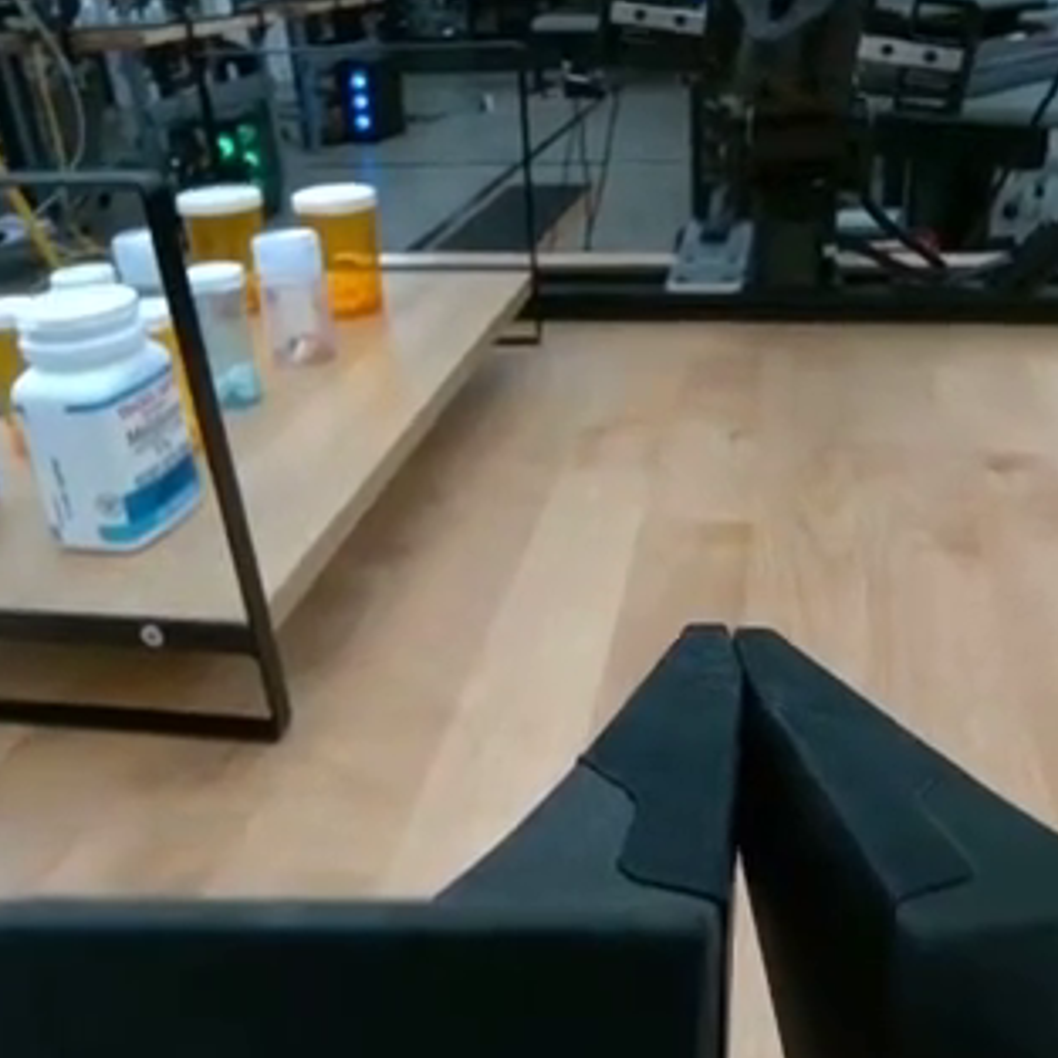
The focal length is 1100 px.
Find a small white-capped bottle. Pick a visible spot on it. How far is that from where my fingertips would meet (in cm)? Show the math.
Where the fingertips would meet: pixel (736, 695), depth: about 11.0 cm
Small white-capped bottle: pixel (282, 251), depth: about 53.0 cm
Ahead = object depth - fingertip depth = 53.0 - 11.0 = 42.0 cm
Right of the fingertips: about -18.1 cm
Down from the fingertips: about -14.1 cm
Distance = sqrt(ahead^2 + right^2 + down^2) = sqrt(42.0^2 + (-18.1)^2 + (-14.1)^2) = 47.9 cm
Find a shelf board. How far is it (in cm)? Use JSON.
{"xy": [336, 427], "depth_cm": 47.3}
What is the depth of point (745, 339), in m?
0.694
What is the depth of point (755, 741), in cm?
8.7
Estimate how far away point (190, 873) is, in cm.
30.4
